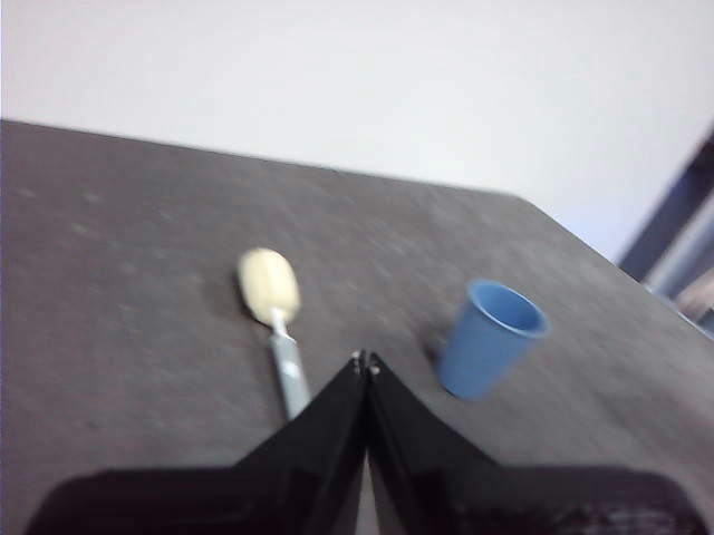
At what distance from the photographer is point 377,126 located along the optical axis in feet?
3.06

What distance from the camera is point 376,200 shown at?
0.90 meters

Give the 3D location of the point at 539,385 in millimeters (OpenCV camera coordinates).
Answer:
(207, 139, 604)

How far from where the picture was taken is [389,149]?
0.98 m

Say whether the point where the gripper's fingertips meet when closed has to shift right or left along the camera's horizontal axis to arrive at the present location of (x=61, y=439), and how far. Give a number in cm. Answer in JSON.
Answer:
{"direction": "left", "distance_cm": 20.5}

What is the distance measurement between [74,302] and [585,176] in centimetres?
117.9

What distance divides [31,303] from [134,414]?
0.14 metres

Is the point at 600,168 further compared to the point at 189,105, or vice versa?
the point at 600,168

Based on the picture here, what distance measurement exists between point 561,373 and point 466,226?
0.38m

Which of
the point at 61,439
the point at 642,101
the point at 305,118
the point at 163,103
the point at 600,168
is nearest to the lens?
the point at 61,439

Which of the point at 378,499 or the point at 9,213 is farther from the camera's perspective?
the point at 9,213

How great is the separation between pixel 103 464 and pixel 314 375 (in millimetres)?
192

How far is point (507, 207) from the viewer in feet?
3.71

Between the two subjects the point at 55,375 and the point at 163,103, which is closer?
the point at 55,375

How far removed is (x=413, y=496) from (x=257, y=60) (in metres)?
0.79

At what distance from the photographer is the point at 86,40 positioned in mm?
654

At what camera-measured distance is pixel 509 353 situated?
1.592ft

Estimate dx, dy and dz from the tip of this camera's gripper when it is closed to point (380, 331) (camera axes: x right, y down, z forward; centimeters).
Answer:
(1.8, 4.6, 44.7)

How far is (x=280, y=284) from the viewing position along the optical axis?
0.51 m

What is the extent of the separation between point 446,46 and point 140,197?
0.58 m

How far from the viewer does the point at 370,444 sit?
0.11 meters

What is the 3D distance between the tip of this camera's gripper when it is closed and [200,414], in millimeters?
309

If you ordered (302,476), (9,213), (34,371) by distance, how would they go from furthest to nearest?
(9,213) → (34,371) → (302,476)

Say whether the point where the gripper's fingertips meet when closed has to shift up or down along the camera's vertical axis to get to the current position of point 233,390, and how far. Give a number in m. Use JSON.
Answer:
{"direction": "down", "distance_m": 0.077}

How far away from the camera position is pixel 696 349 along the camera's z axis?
0.85 meters

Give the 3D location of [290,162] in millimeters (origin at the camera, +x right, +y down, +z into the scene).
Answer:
(-133, -189, 902)

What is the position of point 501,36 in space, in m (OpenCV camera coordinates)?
(0.247, -0.423, 0.927)
